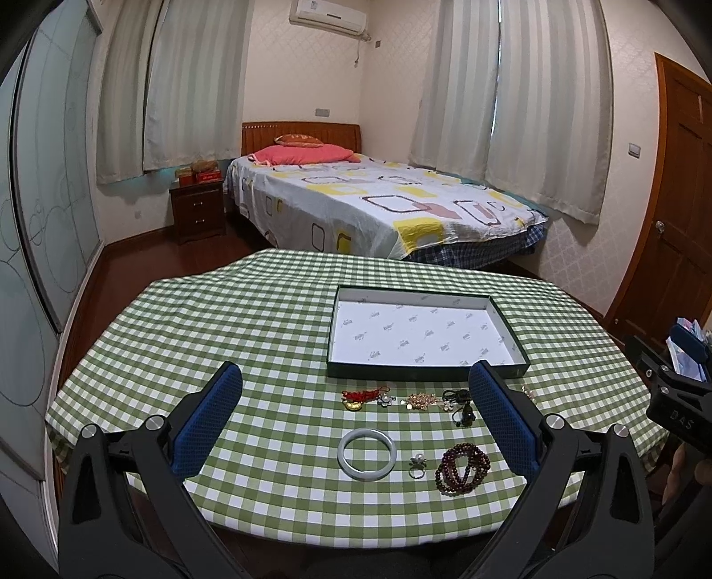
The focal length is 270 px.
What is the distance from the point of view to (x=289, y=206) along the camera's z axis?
125.2cm

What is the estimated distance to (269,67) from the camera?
1.91 meters

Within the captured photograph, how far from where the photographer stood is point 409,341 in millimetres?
462

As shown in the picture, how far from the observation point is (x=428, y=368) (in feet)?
1.20

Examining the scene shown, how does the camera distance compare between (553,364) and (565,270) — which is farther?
(565,270)

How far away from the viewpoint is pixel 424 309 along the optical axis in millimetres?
546

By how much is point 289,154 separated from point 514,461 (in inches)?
92.74

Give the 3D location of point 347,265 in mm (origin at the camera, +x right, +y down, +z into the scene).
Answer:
(-23, -58, 730)

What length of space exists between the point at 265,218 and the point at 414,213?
995 mm

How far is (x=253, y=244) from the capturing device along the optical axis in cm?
197.6

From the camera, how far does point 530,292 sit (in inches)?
26.15

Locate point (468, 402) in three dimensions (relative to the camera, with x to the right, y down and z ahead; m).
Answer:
(0.161, 0.165, 0.346)

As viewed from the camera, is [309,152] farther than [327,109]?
No

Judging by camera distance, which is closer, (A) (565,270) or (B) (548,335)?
(B) (548,335)

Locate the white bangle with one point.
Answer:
(366, 453)

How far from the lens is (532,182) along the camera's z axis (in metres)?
1.47

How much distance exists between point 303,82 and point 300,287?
8.807 feet

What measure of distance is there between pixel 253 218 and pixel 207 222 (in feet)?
1.88
